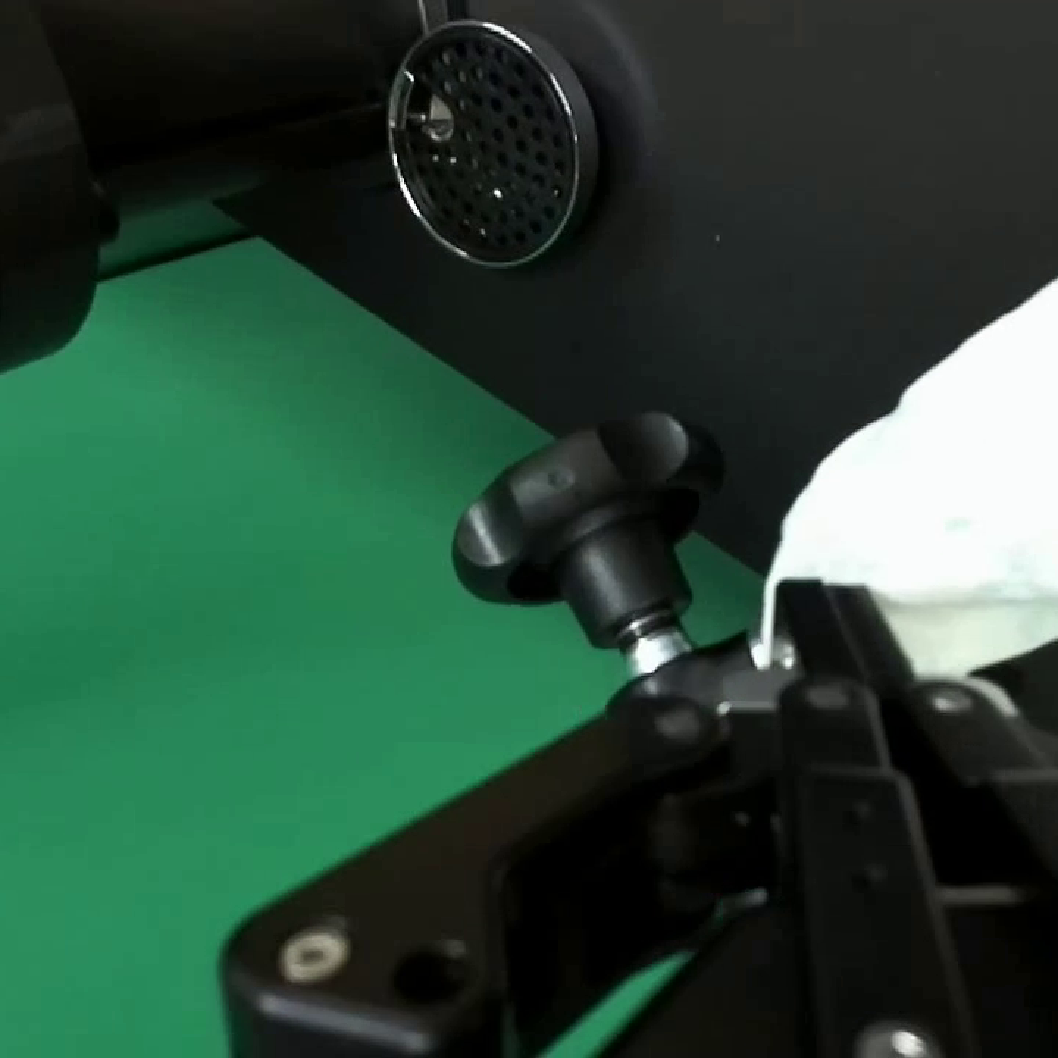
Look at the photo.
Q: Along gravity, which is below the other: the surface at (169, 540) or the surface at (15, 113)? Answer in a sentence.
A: The surface at (169, 540) is lower.
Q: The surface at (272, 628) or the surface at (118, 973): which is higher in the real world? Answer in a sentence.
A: The surface at (118, 973) is higher.
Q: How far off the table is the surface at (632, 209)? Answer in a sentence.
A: It's 0.000 meters up.
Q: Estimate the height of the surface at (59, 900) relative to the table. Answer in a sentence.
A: Its height is 0.226 meters.
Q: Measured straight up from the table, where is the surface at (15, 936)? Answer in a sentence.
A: Its height is 0.247 meters.
